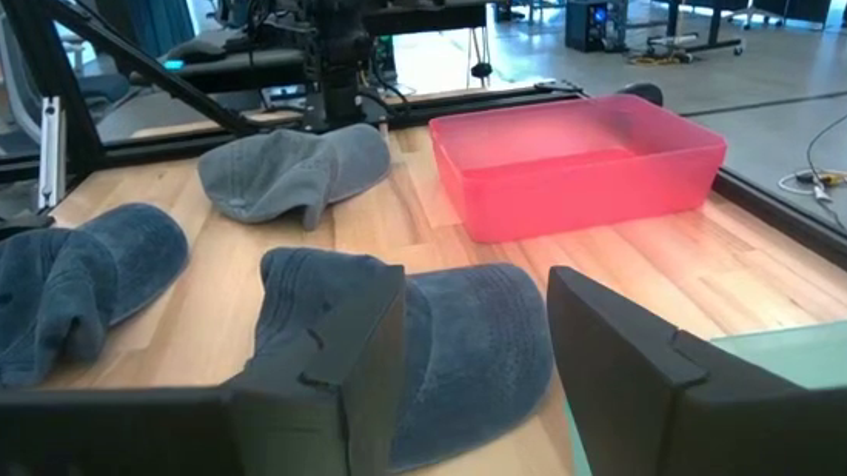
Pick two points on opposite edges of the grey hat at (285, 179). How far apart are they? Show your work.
True size: about 20.0 cm
Edges: (203, 185), (387, 173)
Size in pixels = sqrt((387 - 203)^2 + (185 - 173)^2) = 184 px
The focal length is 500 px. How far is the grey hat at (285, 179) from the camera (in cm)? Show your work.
Distance = focal length * true size / size in pixels = 500 * 20.0 / 184 = 54.3 cm
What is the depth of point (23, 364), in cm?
33.7
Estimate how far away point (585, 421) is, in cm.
8.7
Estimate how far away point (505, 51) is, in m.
4.454
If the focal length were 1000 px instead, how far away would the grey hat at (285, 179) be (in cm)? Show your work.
Distance = focal length * true size / size in pixels = 1000 * 20.0 / 184 = 108.7 cm
